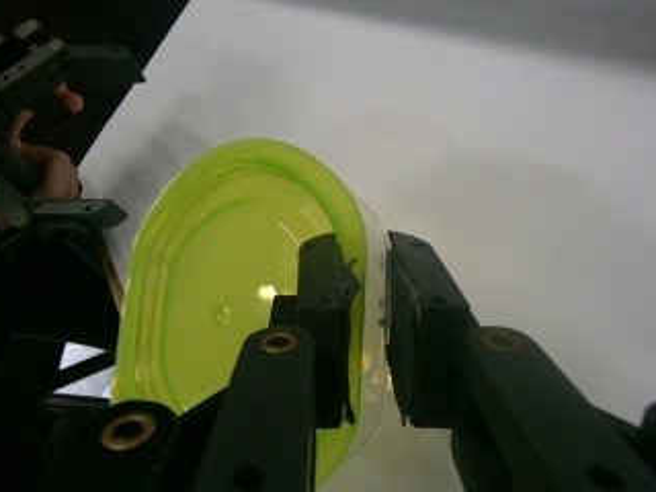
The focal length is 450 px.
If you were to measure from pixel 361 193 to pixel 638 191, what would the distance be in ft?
0.34

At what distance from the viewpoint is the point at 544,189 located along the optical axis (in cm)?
14.8

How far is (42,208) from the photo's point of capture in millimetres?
237

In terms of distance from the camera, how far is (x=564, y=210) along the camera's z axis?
0.466 feet

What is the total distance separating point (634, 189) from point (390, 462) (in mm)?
115

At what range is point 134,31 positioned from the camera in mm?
1075

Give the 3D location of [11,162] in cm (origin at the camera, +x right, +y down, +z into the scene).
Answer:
(-19.2, -5.0, 26.6)

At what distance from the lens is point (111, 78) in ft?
0.89

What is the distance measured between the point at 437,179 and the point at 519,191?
0.03m

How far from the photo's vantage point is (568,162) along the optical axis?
5.75 inches

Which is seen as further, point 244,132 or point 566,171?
point 244,132

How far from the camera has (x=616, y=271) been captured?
127 mm

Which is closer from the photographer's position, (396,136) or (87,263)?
(396,136)

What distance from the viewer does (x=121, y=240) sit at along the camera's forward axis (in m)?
0.33

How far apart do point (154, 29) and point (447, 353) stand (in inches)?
49.03

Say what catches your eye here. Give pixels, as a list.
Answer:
- bowl (228, 308)

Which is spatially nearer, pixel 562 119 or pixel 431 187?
pixel 562 119

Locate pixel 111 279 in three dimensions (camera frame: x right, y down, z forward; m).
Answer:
(-0.159, 0.025, 0.324)
